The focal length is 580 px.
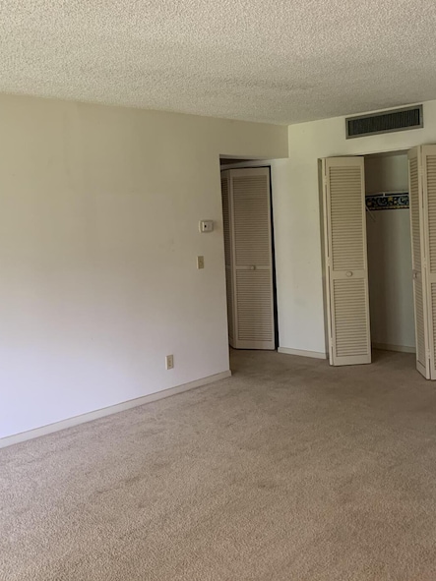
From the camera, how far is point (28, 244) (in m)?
4.15

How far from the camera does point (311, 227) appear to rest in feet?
19.3

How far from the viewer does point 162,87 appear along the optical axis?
4009 millimetres

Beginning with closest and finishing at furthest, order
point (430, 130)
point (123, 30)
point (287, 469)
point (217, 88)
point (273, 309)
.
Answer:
1. point (123, 30)
2. point (287, 469)
3. point (217, 88)
4. point (430, 130)
5. point (273, 309)

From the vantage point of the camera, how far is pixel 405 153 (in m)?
5.70

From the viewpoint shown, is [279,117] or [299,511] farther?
[279,117]

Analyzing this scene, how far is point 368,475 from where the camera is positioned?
3.29 meters

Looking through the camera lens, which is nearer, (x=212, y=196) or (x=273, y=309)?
(x=212, y=196)

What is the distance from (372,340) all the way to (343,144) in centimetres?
222

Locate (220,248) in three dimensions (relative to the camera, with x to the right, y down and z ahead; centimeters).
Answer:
(3, -40, 538)

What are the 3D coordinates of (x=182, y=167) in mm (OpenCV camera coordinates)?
(-310, -1083, 5021)

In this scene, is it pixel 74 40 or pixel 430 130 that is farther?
pixel 430 130

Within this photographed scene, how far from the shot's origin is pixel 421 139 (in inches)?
196

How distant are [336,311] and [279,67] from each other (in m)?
2.72

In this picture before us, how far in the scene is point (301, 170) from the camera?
5.91m

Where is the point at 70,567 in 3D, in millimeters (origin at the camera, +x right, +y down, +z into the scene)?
(-636, 1199, 2649)

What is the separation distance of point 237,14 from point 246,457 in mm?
2558

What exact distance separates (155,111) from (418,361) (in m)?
3.26

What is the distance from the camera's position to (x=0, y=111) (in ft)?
13.0

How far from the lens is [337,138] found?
18.3 feet

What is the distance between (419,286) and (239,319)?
2.22 meters

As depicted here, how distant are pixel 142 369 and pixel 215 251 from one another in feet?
4.16

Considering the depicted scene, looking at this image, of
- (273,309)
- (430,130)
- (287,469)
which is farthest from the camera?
(273,309)
